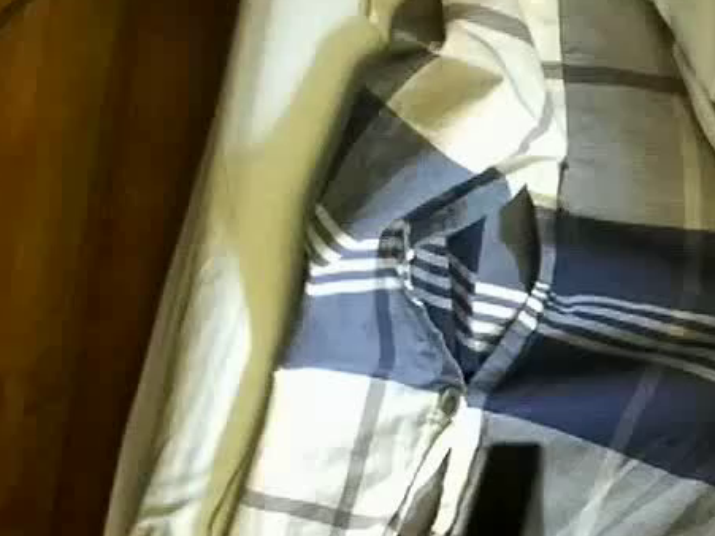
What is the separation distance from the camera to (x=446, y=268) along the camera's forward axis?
561 millimetres

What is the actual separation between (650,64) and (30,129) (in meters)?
0.39

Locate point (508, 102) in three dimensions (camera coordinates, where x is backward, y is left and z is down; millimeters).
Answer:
(-518, -66, -73)

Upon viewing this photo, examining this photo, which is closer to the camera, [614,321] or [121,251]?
[614,321]

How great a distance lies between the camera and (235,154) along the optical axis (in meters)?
0.54

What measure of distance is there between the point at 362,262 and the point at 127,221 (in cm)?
25.2

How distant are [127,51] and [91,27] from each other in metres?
0.02

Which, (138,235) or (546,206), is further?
(138,235)

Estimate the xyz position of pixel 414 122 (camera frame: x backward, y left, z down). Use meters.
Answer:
(-0.522, -0.026, -0.063)

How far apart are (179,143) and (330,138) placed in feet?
0.73

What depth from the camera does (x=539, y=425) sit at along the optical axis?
0.59 m

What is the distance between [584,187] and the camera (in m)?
0.55

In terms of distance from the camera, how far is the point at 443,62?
1.726ft

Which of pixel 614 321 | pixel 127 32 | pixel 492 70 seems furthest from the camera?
pixel 127 32

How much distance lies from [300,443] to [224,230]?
106 millimetres

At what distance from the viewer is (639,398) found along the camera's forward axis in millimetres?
585

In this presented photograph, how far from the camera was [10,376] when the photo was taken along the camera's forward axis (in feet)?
2.59

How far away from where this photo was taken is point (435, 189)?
53.1cm

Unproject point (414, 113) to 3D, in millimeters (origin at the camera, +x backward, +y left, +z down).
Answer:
(-523, -26, -67)

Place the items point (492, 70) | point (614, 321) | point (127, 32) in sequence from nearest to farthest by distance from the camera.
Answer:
point (492, 70)
point (614, 321)
point (127, 32)

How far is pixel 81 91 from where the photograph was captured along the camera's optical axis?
74.6cm

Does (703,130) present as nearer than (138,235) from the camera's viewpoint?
Yes

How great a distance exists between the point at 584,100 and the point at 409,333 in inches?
5.43
